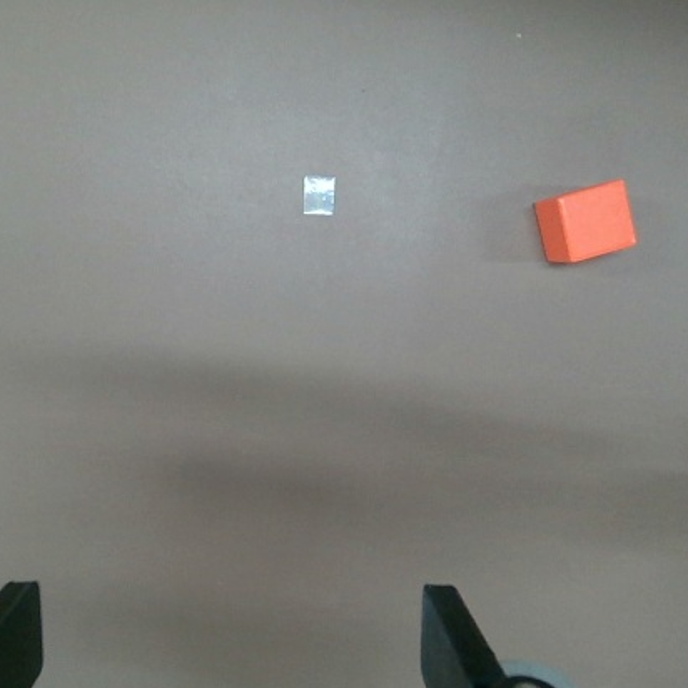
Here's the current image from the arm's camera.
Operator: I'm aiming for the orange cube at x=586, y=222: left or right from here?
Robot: right
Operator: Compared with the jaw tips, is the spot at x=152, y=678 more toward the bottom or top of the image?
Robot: bottom
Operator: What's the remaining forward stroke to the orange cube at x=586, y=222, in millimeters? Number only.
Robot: 320
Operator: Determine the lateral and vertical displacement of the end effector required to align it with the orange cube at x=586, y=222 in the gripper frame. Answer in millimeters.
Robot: right 239 / up 131
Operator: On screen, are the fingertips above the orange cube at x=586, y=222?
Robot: no
